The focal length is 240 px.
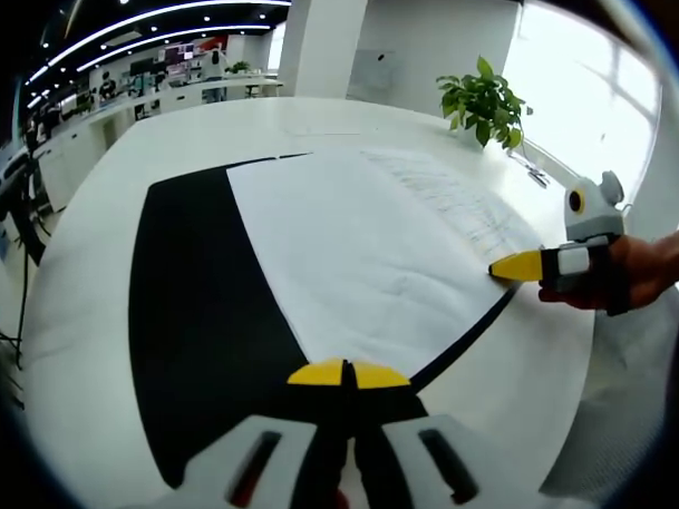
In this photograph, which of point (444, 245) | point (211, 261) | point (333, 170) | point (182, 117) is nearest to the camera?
point (211, 261)

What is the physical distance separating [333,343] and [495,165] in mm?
773

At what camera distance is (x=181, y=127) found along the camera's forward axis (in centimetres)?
42.5

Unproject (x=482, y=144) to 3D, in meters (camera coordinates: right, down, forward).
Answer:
(0.506, -0.394, 0.658)

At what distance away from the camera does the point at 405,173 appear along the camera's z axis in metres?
0.314

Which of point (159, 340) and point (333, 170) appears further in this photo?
point (333, 170)

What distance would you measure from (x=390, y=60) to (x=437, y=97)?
89.8cm

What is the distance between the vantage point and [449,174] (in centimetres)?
36.2

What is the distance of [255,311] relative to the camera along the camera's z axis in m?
0.139

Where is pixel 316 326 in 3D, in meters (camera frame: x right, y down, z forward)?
(-0.014, 0.044, 0.137)

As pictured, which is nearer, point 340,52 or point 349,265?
point 349,265

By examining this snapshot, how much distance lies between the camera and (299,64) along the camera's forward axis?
1.949 metres

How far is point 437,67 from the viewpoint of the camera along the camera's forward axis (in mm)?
1914

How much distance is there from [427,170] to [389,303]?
279 mm

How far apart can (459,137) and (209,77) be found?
4227 mm

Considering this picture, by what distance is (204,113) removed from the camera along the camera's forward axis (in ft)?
1.773

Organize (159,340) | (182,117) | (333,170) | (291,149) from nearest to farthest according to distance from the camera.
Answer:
(159,340)
(333,170)
(291,149)
(182,117)

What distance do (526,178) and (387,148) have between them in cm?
65.8

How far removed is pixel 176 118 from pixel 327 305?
0.760m

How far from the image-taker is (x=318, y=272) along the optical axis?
0.168 metres

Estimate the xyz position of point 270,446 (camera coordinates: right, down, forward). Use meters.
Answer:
(-0.020, 0.053, 0.047)

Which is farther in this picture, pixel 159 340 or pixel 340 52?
pixel 340 52

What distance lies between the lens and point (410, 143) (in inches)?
19.91
